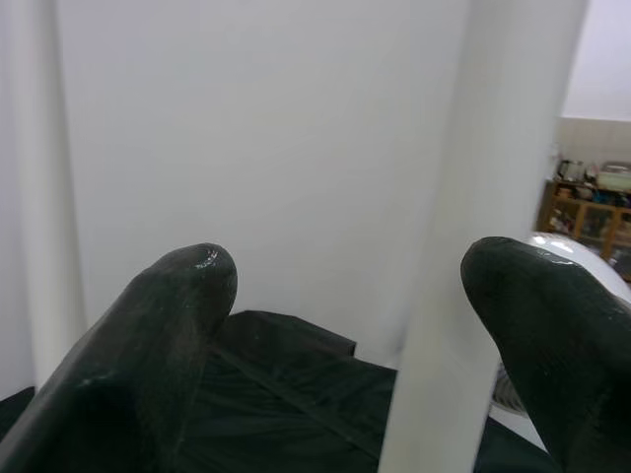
Question: If I'm looking through this camera, how far away is the smooth white cylindrical leg located at [456, 286] in mm? Answer in JSON.
Answer: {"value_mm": 104}

Question: what depth is the surface at [570, 269] at
Answer in mm. Answer in JSON.
Answer: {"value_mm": 73}

Question: Please determine whether the surface at [444, 381] is closer to the camera than the surface at [588, 329]. Answer in JSON.
Answer: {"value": false}

